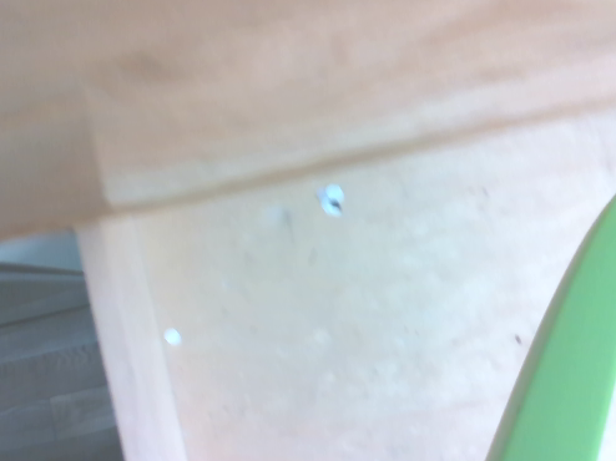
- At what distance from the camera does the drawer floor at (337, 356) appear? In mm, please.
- Roughly 433 millimetres.
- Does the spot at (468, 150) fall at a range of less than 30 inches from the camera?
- Yes.
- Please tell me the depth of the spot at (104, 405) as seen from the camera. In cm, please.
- 130.6 centimetres from the camera.
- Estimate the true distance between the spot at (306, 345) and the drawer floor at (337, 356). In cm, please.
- It comes to 1.9 centimetres.
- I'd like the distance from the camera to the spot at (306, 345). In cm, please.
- About 43.2 centimetres.
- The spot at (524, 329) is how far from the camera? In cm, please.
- 43.6 centimetres, roughly.
